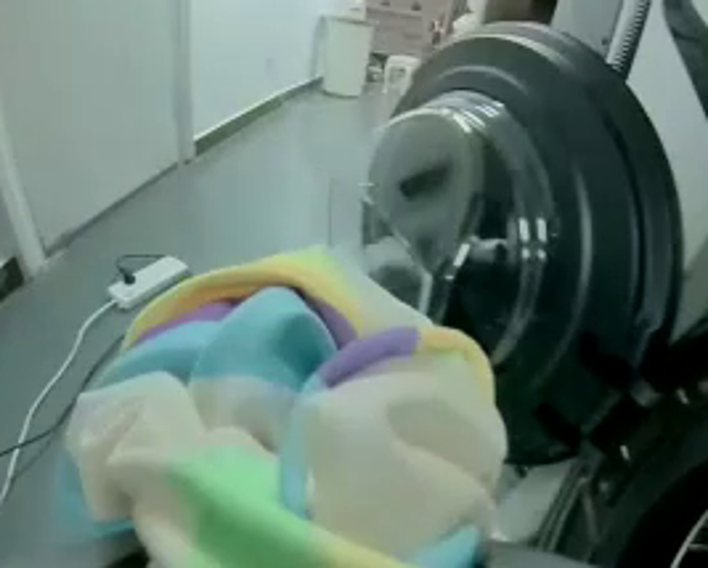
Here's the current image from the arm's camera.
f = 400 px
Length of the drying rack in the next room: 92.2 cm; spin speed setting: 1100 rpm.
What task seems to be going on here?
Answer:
Laundry seems to be being loaded into or taken out of a washing machine.
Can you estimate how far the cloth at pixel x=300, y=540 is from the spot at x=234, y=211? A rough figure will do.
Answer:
about 1519 mm
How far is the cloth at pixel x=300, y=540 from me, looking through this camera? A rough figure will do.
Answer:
about 65 mm
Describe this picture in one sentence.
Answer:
A bundle of soft, multicoloured fabric is in front of a machine with an open round door, in a room with a grey floor and pale walls.
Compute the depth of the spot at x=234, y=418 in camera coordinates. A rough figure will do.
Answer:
about 92 mm
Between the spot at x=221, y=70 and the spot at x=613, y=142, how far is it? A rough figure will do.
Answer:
about 2184 mm
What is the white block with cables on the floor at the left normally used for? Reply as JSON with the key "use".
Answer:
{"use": "supplying mains power to plugged-in devices"}
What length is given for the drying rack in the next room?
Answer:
The drying rack's length is given as 92.2 cm.
